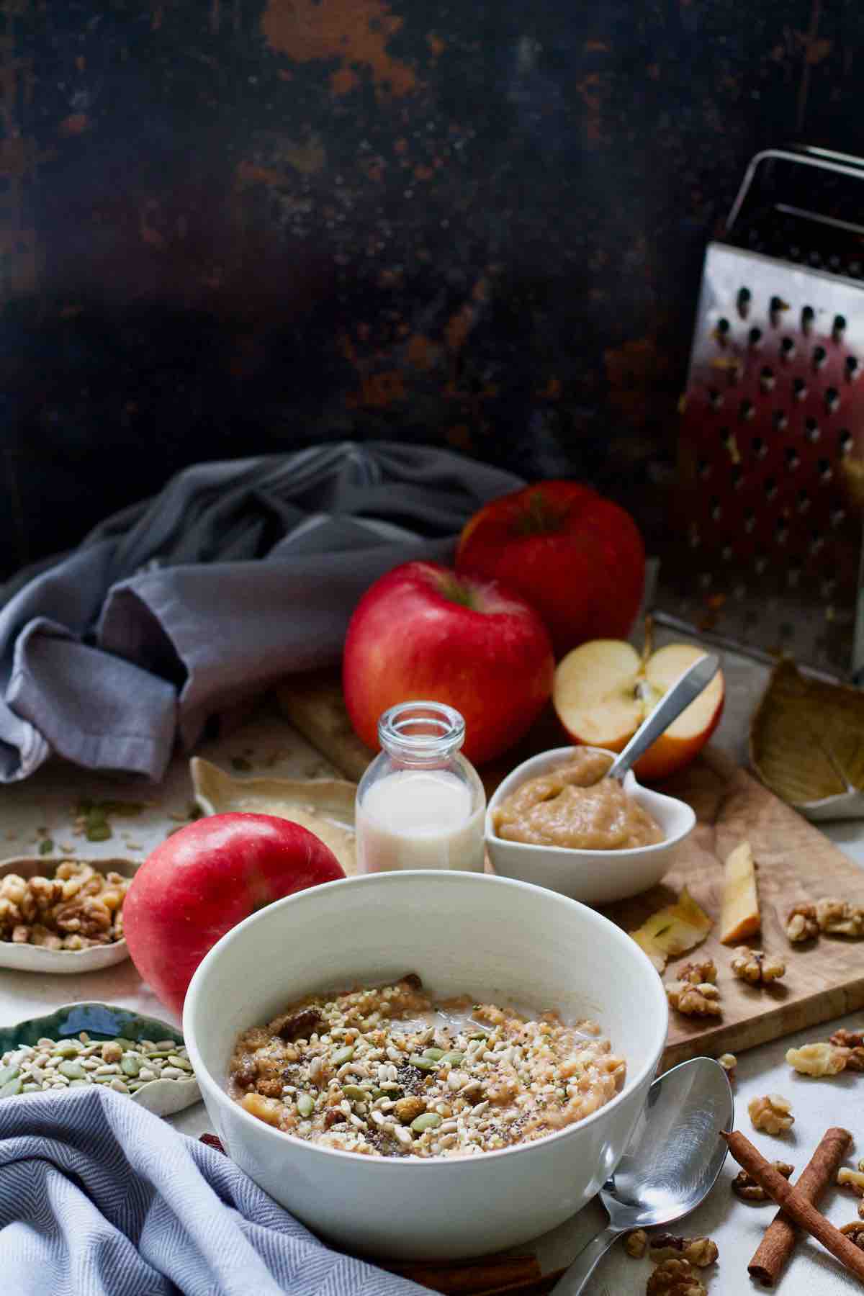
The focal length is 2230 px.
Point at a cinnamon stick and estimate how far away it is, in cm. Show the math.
Position in the image: (808, 1190)
Endpoints: (757, 1279), (844, 1129)
Span in pixels = √((844 - 757)² + (1279 - 1129)²) = 173 px
Physical span ≈ 5.7 cm
Depth = focal length · physical span / span in pixels = 2230 · 5.7 / 173 = 73.5 cm
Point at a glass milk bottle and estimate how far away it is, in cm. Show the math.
Position in the image: (420, 795)
Endpoints: (417, 867), (423, 703)
Span in pixels = √((423 - 417)² + (867 - 703)²) = 164 px
Physical span ≈ 6.0 cm
Depth = focal length · physical span / span in pixels = 2230 · 6.0 / 164 = 81.6 cm
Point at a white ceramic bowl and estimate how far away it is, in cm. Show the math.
Position in the image: (447, 963)
Endpoints: (183, 1029), (657, 1060)
Span in pixels = √((657 - 183)² + (1060 - 1029)²) = 475 px
Physical span ≈ 15.7 cm
Depth = focal length · physical span / span in pixels = 2230 · 15.7 / 475 = 73.7 cm
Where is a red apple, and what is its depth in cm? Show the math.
Position in the image: (214, 889)
Endpoints: (131, 952), (299, 827)
Span in pixels = √((299 - 131)² + (952 - 827)²) = 209 px
Physical span ≈ 7.3 cm
Depth = focal length · physical span / span in pixels = 2230 · 7.3 / 209 = 77.9 cm
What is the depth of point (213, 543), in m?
1.03
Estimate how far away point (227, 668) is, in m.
0.95
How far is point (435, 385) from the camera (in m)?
1.09
